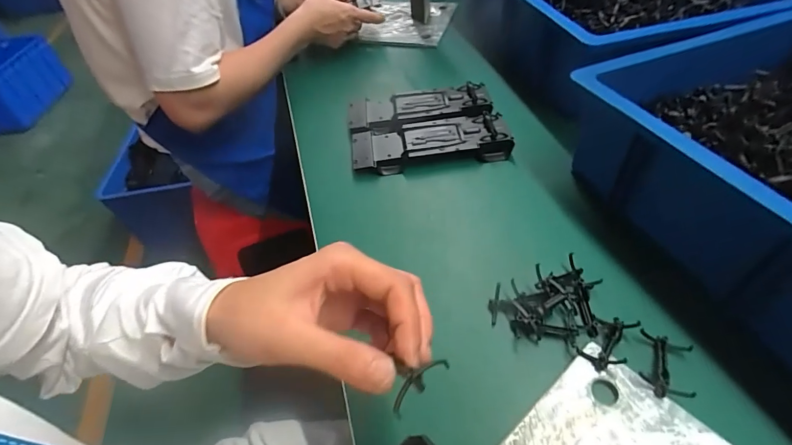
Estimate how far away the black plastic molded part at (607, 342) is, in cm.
30.5
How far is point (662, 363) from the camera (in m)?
0.286
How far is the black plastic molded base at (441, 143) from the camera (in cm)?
49.2
